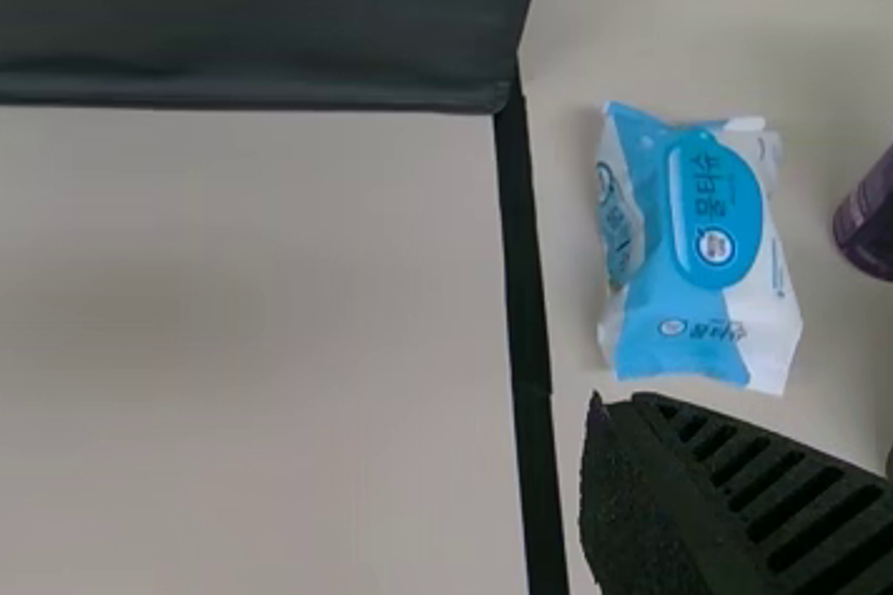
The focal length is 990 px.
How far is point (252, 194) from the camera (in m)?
0.52
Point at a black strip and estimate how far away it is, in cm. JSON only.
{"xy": [517, 161], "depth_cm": 53.1}
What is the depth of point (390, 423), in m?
0.47
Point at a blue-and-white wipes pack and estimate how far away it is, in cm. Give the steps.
Location: (701, 287)
Edge pixels: (697, 125), (701, 373)
Size in pixels = sqrt((701 - 697)^2 + (373 - 125)^2) = 248 px
Physical size ≈ 12.0 cm
Depth = focal length * physical size / size in pixels = 990 * 12.0 / 248 = 47.9 cm
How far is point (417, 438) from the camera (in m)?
0.46
